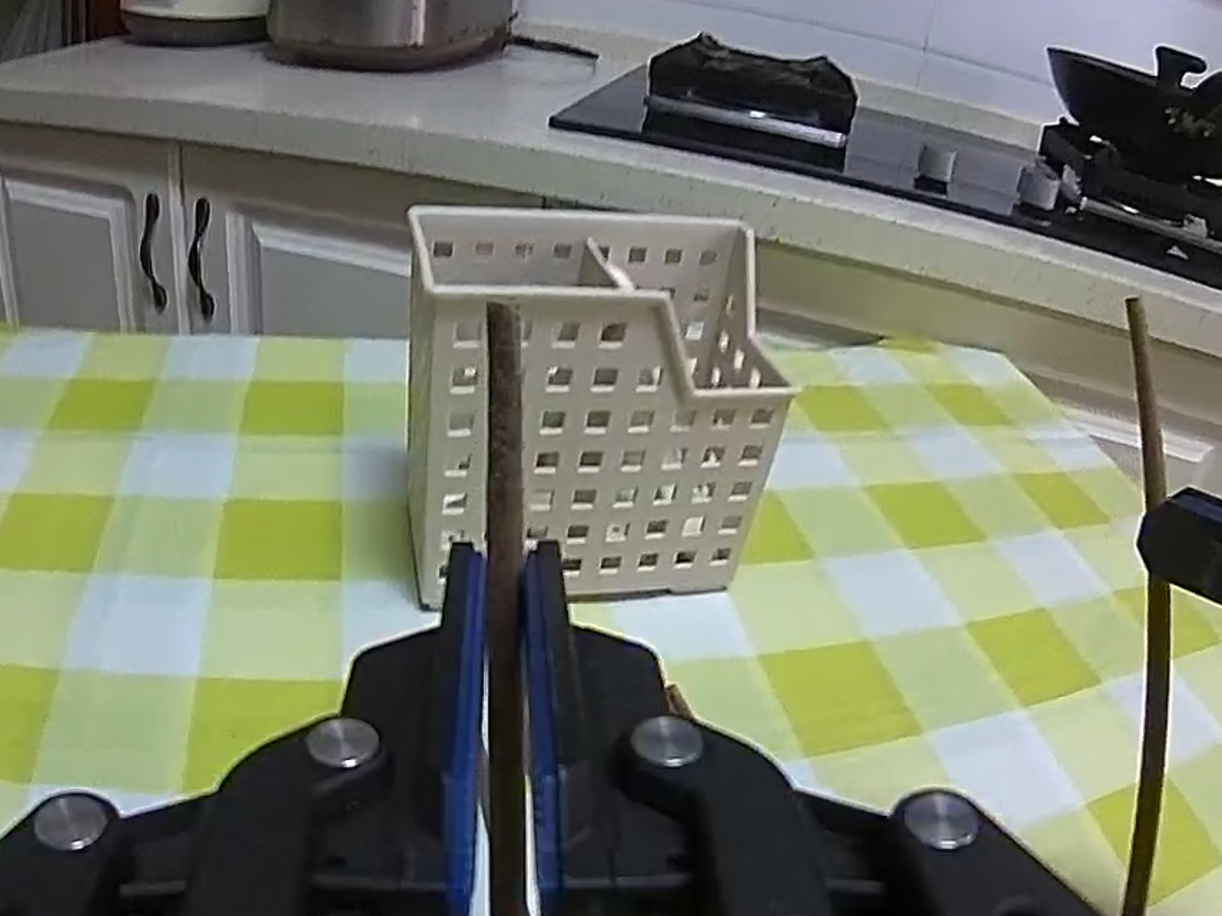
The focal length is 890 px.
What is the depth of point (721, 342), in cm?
38.7
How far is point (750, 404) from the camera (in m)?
0.331
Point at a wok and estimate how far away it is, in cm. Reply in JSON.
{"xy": [1172, 126], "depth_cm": 65.8}
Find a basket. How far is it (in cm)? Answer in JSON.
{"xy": [656, 411], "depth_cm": 32.4}
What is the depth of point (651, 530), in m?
0.357
